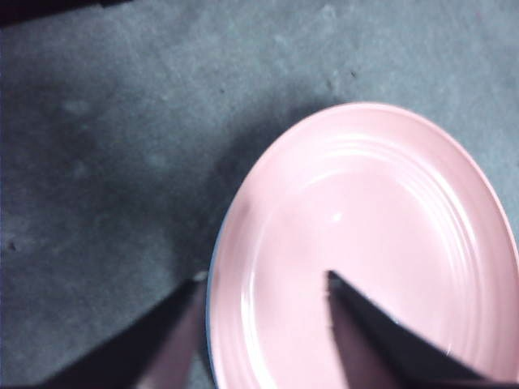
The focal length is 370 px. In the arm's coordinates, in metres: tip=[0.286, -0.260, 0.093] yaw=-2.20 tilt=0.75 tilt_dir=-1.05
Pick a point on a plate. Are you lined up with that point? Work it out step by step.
Plate: at (265, 276)
Going straight down, the gripper lands at: (229, 291)
Gap right in the picture ≈ 0.021 m
Gap up in the picture ≈ 0.008 m
Picture right, in the arm's axes = (cos(yaw), sin(yaw)) = (cos(-2.20), sin(-2.20)) = (-0.589, -0.808)
Picture up, in the arm's axes = (-sin(yaw), cos(yaw)) = (0.808, -0.589)
Move = gap right × picture right + gap up × picture up = 0.021 × (-0.589, -0.808) + 0.008 × (0.808, -0.589) = (-0.006, -0.022) m
Goal = tip + move = (0.286, -0.260) + (-0.006, -0.022) = (0.280, -0.282) m
Length of the move = √((-0.006)² + (-0.022)²) = 0.023 m
Lined up (within 0.02 m)? 0.023 ≥ 0.02, so no
